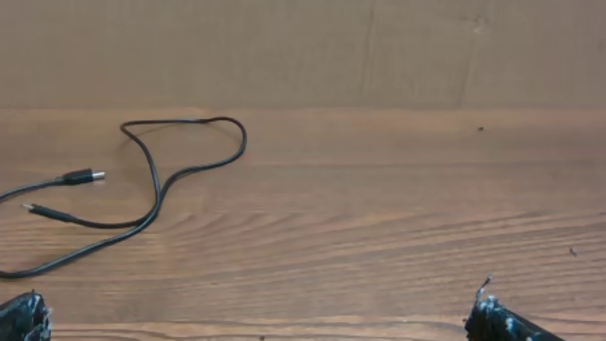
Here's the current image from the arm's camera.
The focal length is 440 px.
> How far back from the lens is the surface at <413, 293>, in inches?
13.1 inches
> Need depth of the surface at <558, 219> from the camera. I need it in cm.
42.3 centimeters
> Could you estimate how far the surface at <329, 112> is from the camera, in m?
0.608 meters
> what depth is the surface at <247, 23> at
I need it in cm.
56.1 centimeters
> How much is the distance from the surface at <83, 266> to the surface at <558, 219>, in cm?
42.2 centimeters
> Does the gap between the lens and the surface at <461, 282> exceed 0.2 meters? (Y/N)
Y
